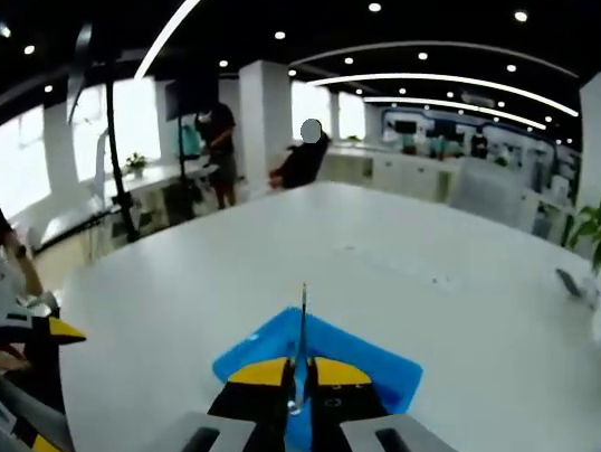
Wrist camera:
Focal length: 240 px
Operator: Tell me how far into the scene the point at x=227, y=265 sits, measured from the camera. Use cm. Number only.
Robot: 46
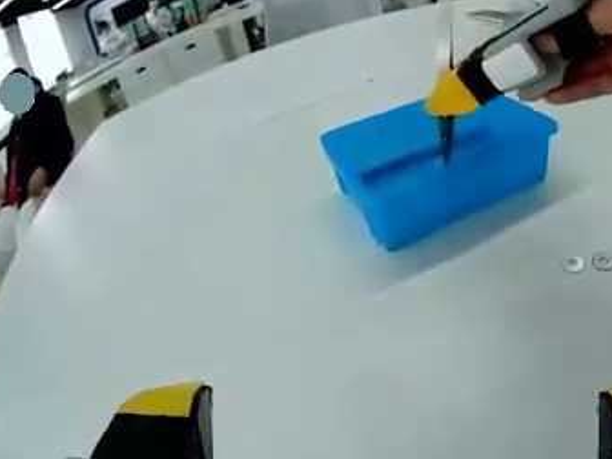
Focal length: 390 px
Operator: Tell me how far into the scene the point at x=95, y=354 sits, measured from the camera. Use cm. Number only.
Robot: 30
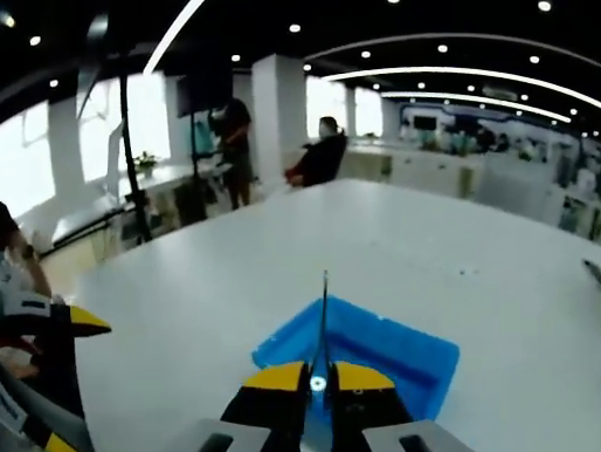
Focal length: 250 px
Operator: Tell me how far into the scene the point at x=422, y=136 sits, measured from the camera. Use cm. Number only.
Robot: 471
